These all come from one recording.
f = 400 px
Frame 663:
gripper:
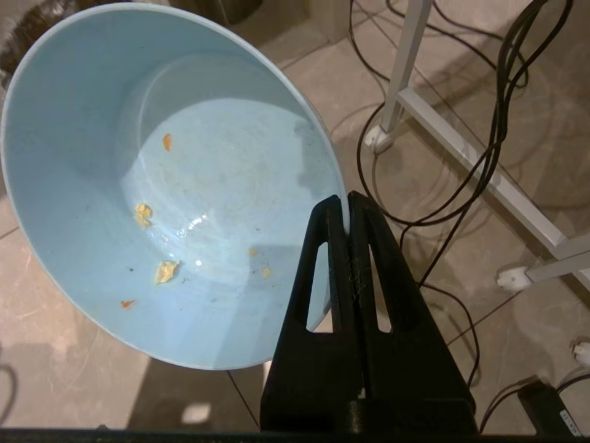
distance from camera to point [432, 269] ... 0.664 m
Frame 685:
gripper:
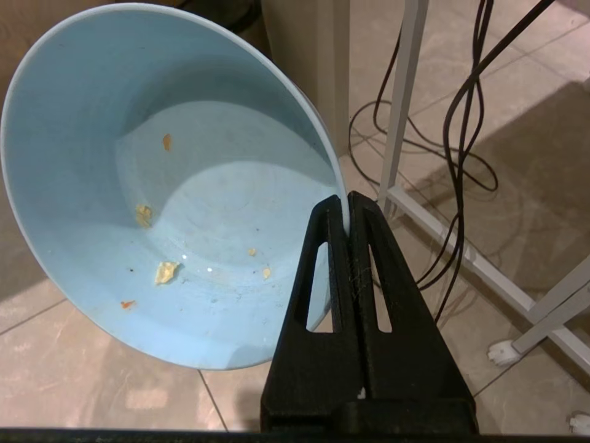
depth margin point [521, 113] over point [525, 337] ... 0.412 m
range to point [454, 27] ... 1.257 m
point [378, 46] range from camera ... 1.245 m
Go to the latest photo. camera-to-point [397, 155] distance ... 0.662 m
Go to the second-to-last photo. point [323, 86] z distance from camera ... 0.789 m
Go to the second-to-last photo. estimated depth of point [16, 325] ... 0.714 m
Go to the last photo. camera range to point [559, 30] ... 1.204 m
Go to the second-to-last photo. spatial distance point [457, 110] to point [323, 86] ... 0.264 m
